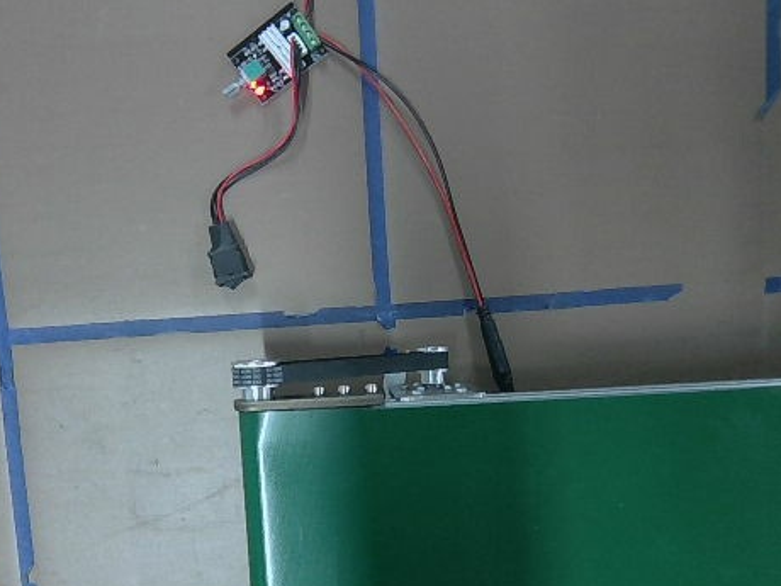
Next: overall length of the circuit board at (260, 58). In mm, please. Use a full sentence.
The longest measurement of the circuit board at (260, 58) is around 53 millimeters.

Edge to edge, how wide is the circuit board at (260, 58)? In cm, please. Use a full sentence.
Width-wise, the circuit board at (260, 58) comes in at 3.3 centimeters.

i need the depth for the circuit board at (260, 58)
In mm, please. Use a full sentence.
Relative to the camera, the circuit board at (260, 58) sits at a depth of 466 millimeters.

